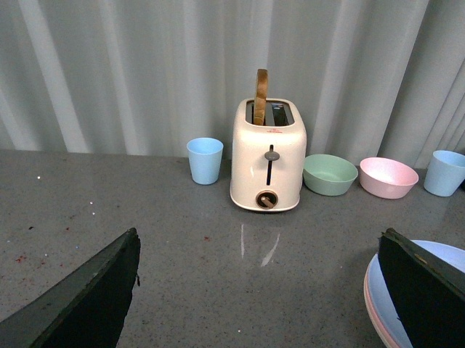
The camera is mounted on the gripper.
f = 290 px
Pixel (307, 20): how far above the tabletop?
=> Approximately 325 millimeters.
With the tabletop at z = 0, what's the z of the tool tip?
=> Approximately 279 millimeters.
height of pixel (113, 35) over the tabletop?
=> Approximately 286 millimeters.
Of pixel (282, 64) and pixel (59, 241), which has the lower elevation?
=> Pixel (59, 241).
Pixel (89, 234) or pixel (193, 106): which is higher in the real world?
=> Pixel (193, 106).
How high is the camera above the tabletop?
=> Approximately 350 millimeters.
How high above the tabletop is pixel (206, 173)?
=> Approximately 34 millimeters.
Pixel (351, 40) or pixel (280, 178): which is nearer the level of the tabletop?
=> Pixel (280, 178).
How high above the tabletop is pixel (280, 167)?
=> Approximately 111 millimeters.
